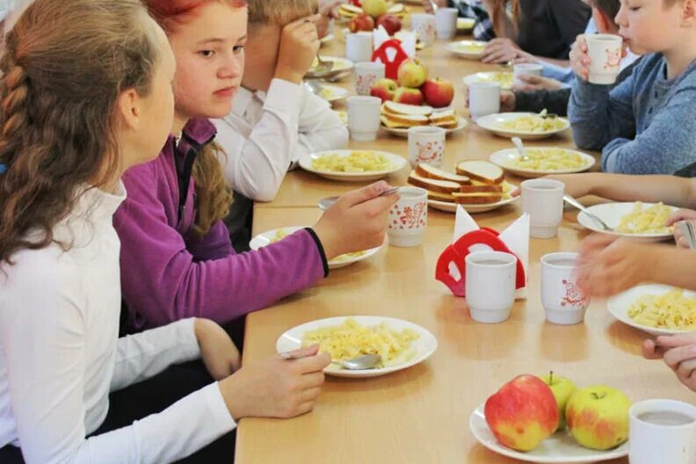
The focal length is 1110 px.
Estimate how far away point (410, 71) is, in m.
3.092
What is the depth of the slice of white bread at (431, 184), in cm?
216.6
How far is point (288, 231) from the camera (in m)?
1.902
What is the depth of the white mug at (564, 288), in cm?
159.1
